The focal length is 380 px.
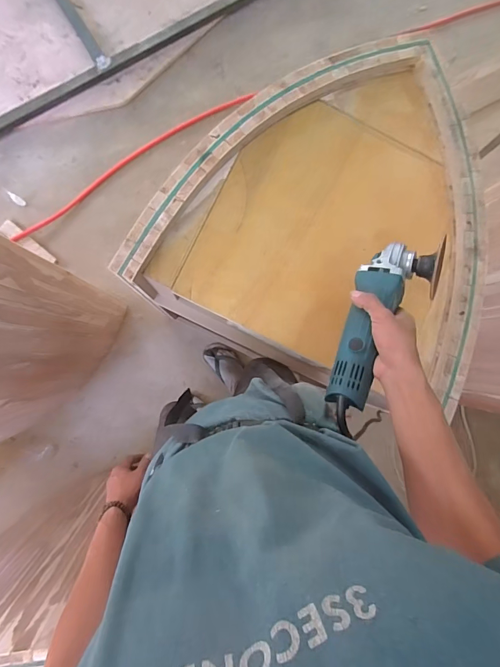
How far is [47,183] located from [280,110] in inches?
50.06

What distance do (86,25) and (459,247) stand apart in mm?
1720

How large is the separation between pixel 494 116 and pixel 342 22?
801 mm

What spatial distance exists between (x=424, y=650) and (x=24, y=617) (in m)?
0.736

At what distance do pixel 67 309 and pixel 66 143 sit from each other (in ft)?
3.154

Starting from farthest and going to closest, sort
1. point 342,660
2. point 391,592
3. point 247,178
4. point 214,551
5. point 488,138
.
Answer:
point 488,138
point 247,178
point 214,551
point 391,592
point 342,660

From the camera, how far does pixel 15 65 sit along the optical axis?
147.1 centimetres

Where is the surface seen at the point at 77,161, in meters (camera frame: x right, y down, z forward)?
(-0.703, -0.697, 1.507)

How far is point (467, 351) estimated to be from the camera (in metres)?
0.642

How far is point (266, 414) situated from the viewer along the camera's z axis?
48.7cm

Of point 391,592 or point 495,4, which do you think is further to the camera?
point 495,4

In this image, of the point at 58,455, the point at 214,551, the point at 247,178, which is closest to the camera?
the point at 214,551

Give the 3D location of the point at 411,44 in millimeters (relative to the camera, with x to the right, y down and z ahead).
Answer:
(281, -505, 661)

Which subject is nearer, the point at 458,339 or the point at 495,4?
the point at 458,339

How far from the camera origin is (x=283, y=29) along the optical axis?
1610 mm

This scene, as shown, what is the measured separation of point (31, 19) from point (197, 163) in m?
1.550

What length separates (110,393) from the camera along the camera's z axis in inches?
59.86

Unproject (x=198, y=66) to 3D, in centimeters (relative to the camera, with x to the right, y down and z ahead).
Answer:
(-21.7, -112.2, 156.8)

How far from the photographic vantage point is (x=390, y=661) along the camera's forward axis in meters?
0.169

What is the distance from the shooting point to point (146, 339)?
4.985 feet

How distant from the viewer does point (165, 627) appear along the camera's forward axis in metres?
0.222

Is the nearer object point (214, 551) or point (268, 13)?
point (214, 551)

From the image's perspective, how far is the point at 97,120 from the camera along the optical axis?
4.936 ft
